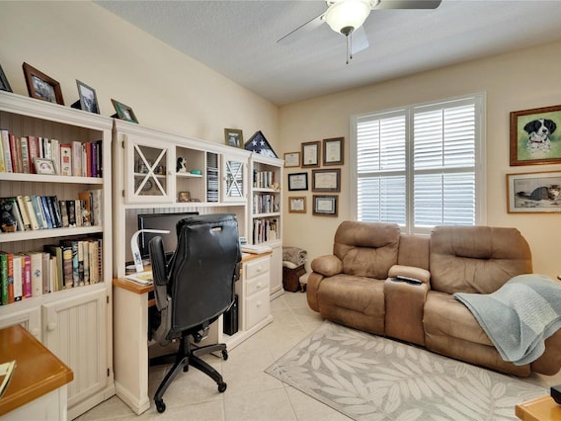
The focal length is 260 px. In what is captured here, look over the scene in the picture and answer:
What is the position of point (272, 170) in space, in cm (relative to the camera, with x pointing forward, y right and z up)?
(376, -13, 57)

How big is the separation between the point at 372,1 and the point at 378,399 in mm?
2450

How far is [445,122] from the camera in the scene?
302 centimetres

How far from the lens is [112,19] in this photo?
2054mm

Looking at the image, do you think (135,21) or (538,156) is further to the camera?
(538,156)

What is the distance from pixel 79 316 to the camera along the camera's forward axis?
157cm

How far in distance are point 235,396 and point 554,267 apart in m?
3.08

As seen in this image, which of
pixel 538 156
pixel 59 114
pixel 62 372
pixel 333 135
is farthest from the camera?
pixel 333 135

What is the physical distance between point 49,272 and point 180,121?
5.63ft

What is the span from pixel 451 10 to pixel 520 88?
127 cm

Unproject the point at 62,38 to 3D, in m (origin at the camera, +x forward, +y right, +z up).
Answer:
(1.78, -1.50, 1.19)

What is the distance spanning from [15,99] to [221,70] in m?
2.08

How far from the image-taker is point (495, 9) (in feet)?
6.78

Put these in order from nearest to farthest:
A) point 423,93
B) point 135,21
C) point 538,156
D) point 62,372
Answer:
1. point 62,372
2. point 135,21
3. point 538,156
4. point 423,93

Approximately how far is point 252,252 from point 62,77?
200 cm

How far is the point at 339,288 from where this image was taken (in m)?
2.63

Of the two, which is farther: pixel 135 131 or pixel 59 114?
pixel 135 131

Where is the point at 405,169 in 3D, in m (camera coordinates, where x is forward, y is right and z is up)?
(3.25, 1.51, 0.50)

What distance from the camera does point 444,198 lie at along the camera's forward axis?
3045mm

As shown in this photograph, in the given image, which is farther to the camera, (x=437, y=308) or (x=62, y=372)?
(x=437, y=308)

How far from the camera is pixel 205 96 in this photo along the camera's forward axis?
9.52 feet

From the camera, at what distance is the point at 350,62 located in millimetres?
2832

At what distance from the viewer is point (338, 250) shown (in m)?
3.20
